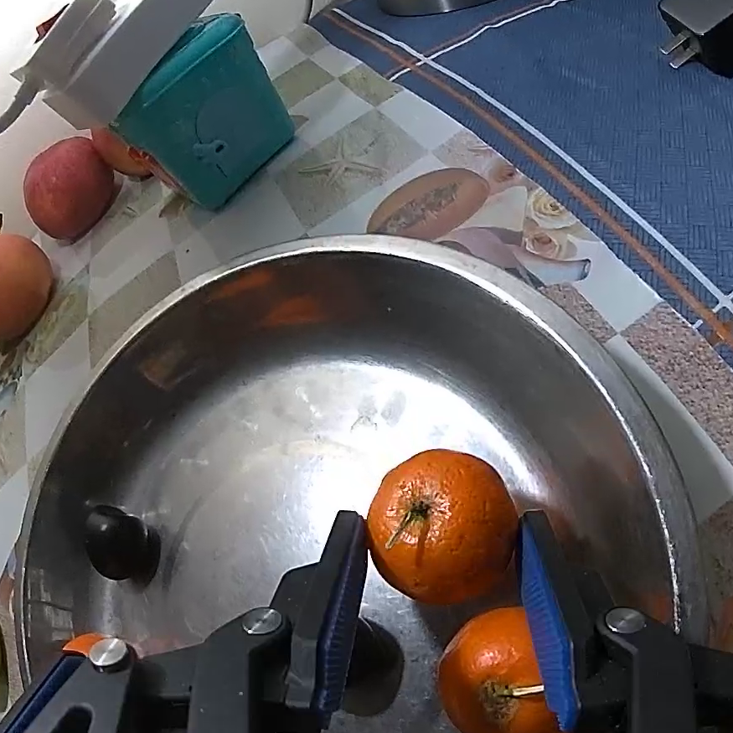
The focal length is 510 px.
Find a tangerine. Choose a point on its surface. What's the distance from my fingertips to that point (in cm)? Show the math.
Where the fingertips would meet: at (440, 534), depth ≈ 12.9 cm
Tangerine: at (440, 514), depth ≈ 10.7 cm
Ahead = object depth - fingertip depth = 10.7 - 12.9 = -2.2 cm
Right of the fingertips ≈ 0.0 cm
Down from the fingertips ≈ -1.1 cm
Straight-line distance = √(ahead² + right² + down²) = √((-2.2)² + 0.0² + (-1.1)²) = 2.5 cm
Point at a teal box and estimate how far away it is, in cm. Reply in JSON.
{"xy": [208, 114], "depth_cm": 20.4}
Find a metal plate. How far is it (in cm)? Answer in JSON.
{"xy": [259, 405], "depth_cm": 18.0}
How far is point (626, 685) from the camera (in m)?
0.065
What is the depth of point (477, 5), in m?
0.281
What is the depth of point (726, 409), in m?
0.134
